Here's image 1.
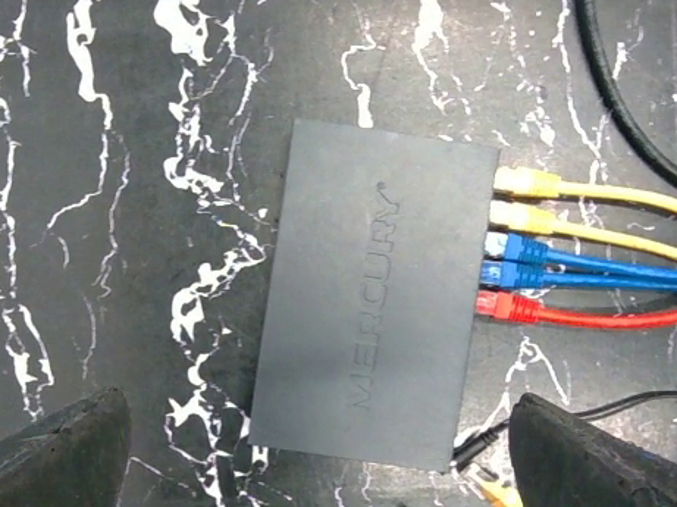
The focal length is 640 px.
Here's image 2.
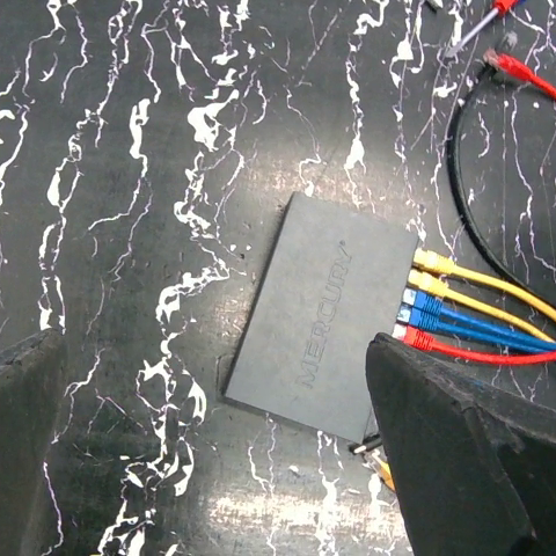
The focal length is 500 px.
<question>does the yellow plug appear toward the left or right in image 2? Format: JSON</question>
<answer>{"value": "right"}</answer>
